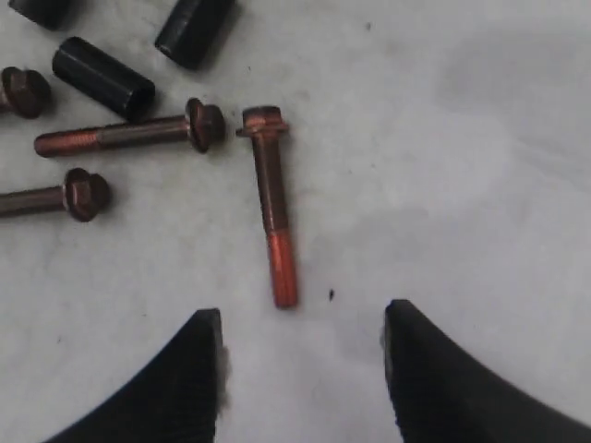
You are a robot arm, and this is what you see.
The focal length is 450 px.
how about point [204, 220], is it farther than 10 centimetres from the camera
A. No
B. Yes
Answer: B. Yes
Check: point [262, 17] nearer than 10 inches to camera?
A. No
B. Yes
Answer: B. Yes
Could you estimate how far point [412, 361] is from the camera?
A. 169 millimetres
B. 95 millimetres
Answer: B. 95 millimetres
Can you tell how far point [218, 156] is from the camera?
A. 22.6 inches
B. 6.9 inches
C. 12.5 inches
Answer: B. 6.9 inches
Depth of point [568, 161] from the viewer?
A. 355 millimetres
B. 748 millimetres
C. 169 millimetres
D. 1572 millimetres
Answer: C. 169 millimetres
